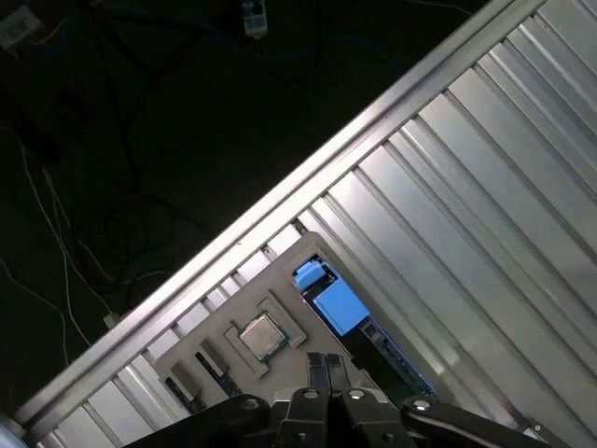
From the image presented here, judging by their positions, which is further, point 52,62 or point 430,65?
point 52,62

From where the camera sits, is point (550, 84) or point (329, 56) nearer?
point (550, 84)

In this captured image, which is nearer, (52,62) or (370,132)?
(370,132)

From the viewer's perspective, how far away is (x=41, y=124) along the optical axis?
1227 mm

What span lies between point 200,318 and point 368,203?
20.3 centimetres

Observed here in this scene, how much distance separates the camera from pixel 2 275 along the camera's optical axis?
48.63 inches

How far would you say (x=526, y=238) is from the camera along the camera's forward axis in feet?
1.191

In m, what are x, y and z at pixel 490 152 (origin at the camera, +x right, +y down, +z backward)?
(0.192, -0.076, -0.366)

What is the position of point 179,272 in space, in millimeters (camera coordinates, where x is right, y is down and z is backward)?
(-119, 43, -367)

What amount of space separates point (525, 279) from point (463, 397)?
0.430 feet

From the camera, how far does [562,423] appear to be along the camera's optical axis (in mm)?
355

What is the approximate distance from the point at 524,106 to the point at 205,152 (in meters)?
1.002

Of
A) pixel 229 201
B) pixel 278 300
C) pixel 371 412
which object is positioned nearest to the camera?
pixel 371 412

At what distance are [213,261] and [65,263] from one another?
3.618 feet

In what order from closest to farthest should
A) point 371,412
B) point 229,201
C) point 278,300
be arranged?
1. point 371,412
2. point 278,300
3. point 229,201

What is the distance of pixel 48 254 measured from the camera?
122.7cm

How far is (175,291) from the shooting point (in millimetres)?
369

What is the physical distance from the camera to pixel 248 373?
1.163 feet

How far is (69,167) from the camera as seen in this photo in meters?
1.223

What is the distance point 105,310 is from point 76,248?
228mm

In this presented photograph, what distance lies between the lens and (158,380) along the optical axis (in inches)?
14.42

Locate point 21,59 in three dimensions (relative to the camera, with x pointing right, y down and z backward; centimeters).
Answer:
(-93.2, -57.1, -122.9)

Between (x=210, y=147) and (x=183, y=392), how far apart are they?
982 mm
